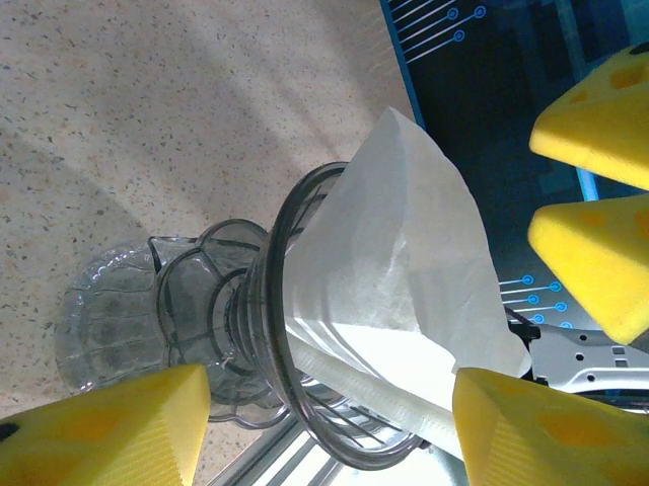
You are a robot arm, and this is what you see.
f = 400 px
Operator: What 3D move, in the hand's own frame, puts the fingertips on the white paper coffee filter at (406, 254), in inches?
Robot: Right: 0.8 inches, then up: 0.8 inches, then forward: 1.1 inches.
